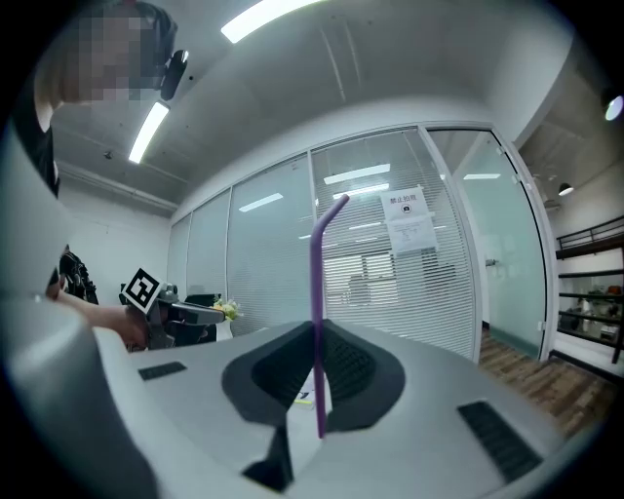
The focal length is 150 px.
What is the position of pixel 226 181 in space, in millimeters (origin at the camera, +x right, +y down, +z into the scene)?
(-1280, -951, 1815)

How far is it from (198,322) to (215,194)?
2.232 meters

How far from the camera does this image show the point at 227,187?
68.56 inches

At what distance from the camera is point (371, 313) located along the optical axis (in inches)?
36.83

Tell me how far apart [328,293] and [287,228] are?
0.659 metres

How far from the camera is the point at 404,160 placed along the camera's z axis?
101.1cm

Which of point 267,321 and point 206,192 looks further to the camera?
point 206,192

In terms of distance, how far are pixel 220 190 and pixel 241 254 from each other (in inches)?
43.72

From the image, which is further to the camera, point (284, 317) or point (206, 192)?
point (206, 192)

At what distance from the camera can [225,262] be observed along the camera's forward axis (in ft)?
4.989

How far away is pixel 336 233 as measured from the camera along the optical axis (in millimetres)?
1117

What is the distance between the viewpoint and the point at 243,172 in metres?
1.697

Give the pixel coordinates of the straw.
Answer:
(317, 292)

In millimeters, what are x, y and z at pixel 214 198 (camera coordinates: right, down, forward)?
(-1511, -738, 1864)

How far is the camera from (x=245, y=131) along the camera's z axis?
1.886m

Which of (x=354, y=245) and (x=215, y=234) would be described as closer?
(x=354, y=245)

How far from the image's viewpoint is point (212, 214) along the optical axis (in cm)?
180.4

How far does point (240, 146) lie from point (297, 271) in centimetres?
213.3
